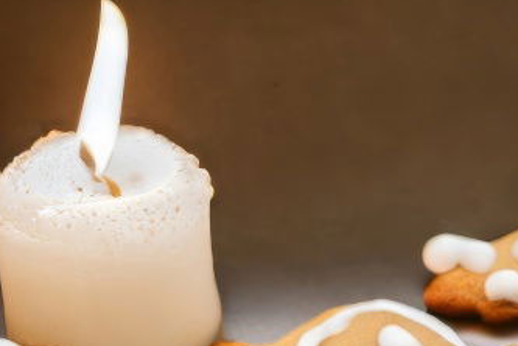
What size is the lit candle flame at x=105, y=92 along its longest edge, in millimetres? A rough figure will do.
32
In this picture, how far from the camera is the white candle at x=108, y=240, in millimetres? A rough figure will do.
524
